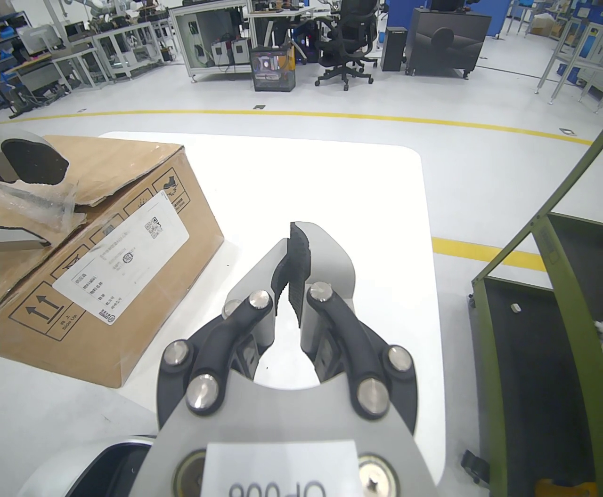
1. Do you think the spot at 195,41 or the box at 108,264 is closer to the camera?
the box at 108,264
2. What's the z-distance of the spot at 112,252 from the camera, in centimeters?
21 centimeters
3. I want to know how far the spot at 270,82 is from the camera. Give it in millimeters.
2668 millimeters
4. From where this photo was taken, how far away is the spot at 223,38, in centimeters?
295 centimeters
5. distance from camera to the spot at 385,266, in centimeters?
32 centimeters
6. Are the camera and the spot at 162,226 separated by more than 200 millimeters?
yes
